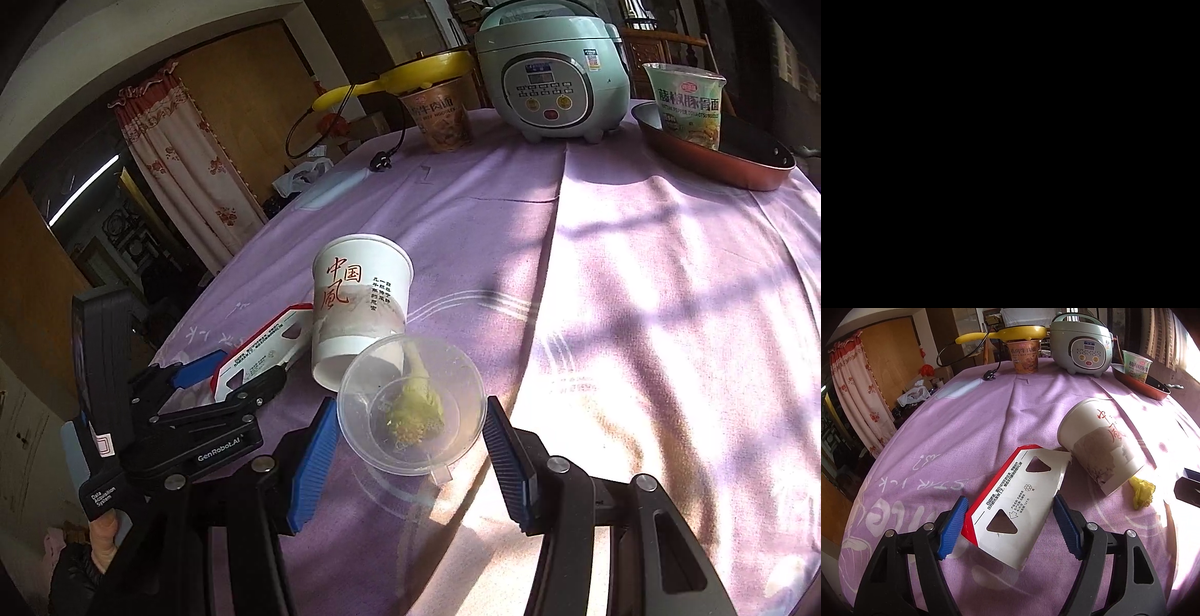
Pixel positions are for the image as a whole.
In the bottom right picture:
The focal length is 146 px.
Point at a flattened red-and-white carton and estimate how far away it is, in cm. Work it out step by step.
Pixel: (1018, 497)
Endpoints: (988, 484), (1049, 513)
Size in the image = sqrt((1049 - 988)^2 + (513 - 484)^2) = 68 px
True size ≈ 5.6 cm
Depth = focal length * true size / size in the image = 146 * 5.6 / 68 = 12.0 cm
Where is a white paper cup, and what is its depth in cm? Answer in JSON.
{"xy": [1098, 445], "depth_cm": 10.8}
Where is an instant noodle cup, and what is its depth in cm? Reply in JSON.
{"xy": [1026, 356], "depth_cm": 36.4}
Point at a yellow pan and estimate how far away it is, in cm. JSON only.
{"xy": [1011, 334], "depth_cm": 30.4}
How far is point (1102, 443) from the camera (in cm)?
10.5
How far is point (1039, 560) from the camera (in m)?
0.101
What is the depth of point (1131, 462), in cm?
9.1
